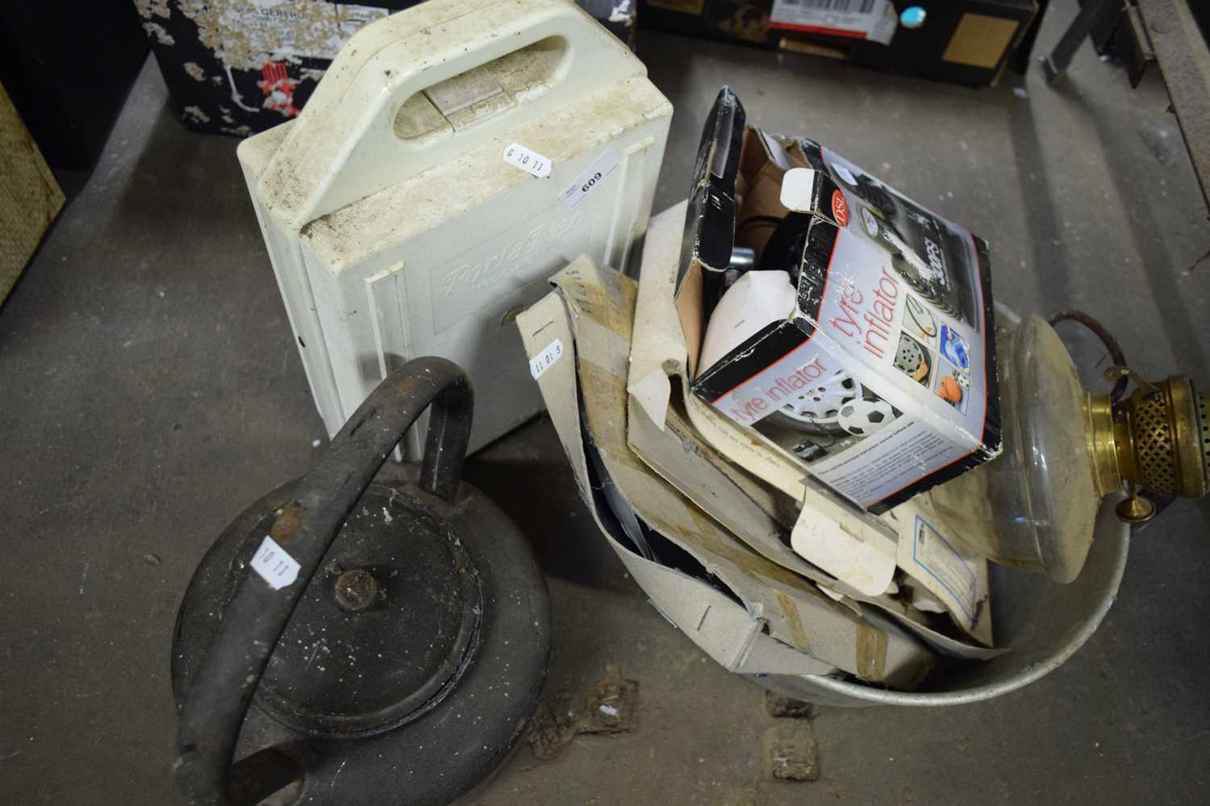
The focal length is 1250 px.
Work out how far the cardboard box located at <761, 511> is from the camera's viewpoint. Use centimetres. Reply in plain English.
The estimated depth of the cardboard box located at <761, 511> from the camera is 70.0 cm.
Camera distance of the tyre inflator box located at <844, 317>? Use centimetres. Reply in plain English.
The estimated depth of the tyre inflator box located at <844, 317> from the camera is 61.9 cm.
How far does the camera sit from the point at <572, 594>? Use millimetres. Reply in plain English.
In camera coordinates, the point at <572, 594> has a depth of 835 mm.
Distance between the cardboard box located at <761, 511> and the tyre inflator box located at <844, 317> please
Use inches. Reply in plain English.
Measured in 3D, the distance from the cardboard box located at <761, 511> to the tyre inflator box located at <844, 317> is 5.3 in.
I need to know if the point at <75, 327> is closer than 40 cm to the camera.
No.
